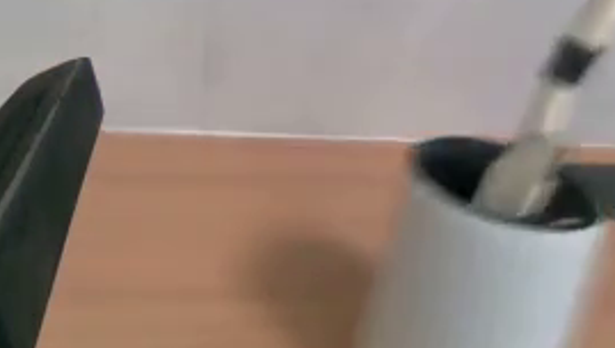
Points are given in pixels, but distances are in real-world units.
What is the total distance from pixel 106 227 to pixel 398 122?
462mm

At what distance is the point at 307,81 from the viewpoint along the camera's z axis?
0.958 m

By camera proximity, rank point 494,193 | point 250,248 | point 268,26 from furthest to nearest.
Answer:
1. point 268,26
2. point 250,248
3. point 494,193

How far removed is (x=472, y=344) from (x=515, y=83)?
64.1 cm

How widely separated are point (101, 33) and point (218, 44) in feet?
0.453

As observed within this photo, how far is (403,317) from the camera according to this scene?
1.663 ft

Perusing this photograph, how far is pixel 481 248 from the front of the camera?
1.494ft

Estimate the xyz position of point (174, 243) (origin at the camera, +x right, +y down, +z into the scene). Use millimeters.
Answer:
(-124, 64, 709)

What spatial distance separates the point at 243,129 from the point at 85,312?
411mm

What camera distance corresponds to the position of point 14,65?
0.833 meters

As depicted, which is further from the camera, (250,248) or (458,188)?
(250,248)

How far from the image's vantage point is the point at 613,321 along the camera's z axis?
0.716 metres

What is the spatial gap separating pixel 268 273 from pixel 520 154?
29.6 cm

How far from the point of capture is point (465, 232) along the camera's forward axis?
45.6cm

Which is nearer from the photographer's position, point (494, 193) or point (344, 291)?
point (494, 193)

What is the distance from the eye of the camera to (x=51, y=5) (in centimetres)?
82.5

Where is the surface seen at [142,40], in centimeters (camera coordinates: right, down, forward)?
(-19.4, -15.9, 87.2)

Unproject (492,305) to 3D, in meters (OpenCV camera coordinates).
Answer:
(0.116, 0.081, 0.468)

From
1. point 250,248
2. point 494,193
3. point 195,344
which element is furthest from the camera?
point 250,248

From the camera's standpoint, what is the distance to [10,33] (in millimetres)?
827

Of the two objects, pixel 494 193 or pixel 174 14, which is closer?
pixel 494 193

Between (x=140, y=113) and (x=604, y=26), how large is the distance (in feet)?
2.033

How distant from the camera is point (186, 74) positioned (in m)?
0.909
